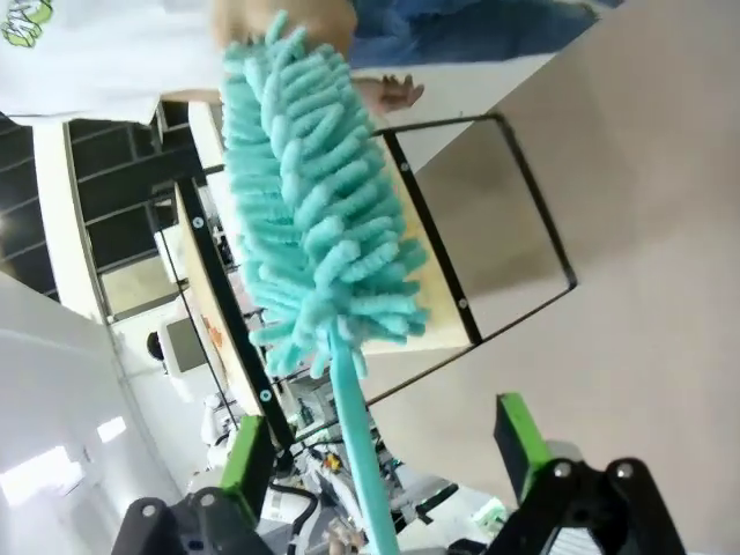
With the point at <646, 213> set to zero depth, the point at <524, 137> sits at 12.1 centimetres.
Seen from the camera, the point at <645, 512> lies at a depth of 6.8 centimetres.
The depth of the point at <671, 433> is 35.8 centimetres.
